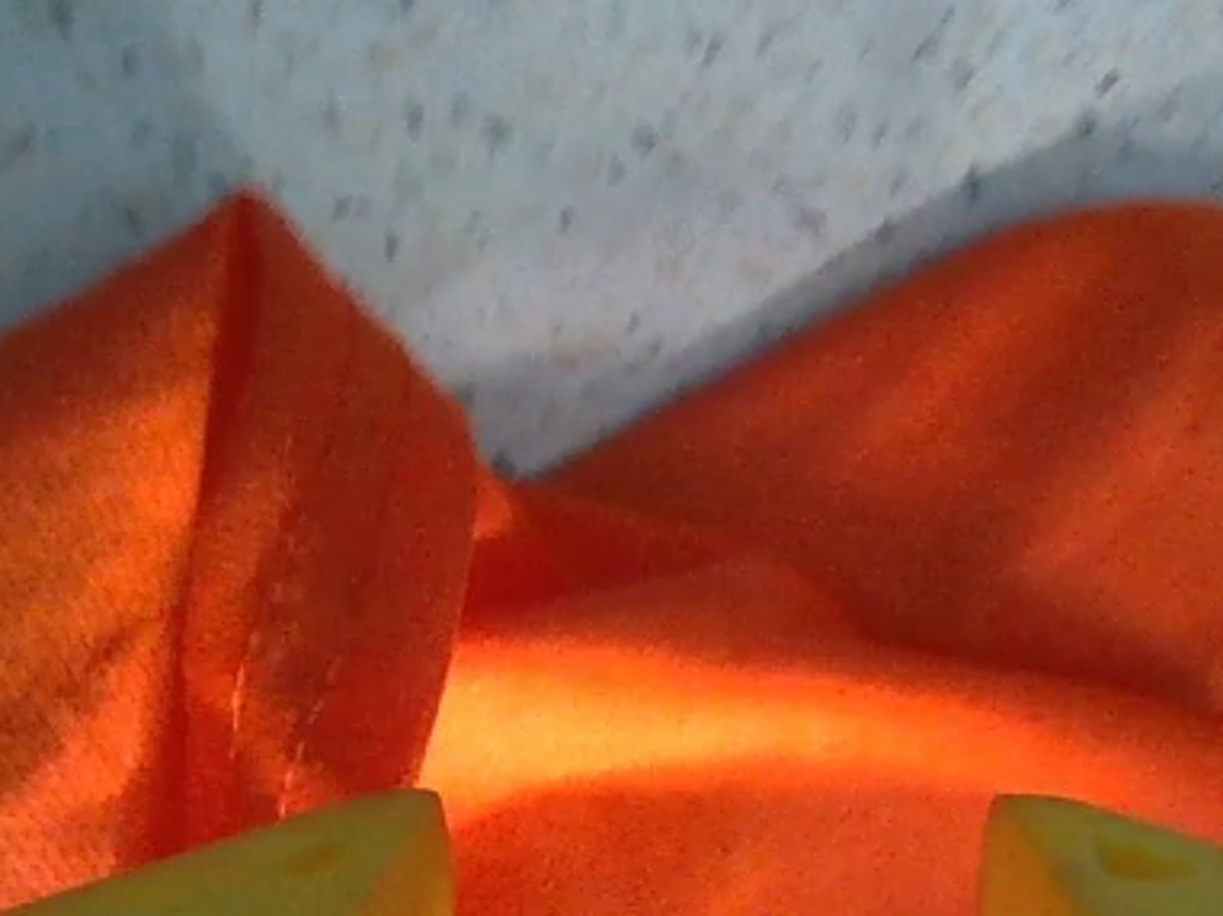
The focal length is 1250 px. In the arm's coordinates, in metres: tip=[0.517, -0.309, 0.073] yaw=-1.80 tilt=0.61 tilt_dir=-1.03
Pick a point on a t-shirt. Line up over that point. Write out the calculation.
T-shirt: pixel (728, 725)
Going straight down, the gripper lands at: (553, 722)
Offset right in the image ≈ 0.019 m
Offset up in the image ≈ -0.003 m
Image right, in the arm's axes = (cos(yaw), sin(yaw)) = (cos(-1.80), sin(-1.80)) = (-0.227, -0.974)
Image up, in the arm's axes = (-sin(yaw), cos(yaw)) = (0.974, -0.227)
Move = offset right × image right + offset up × image up = 0.019 × (-0.227, -0.974) + (-0.003) × (0.974, -0.227) = (-0.007, -0.018) m
Goal = tip + move = (0.517, -0.309) + (-0.007, -0.018) = (0.510, -0.327) m
Distance to move = √((-0.007)² + (-0.018)²) = 0.019 m
Lined up already (within 0.02 m)? 0.019 < 0.02, so yes
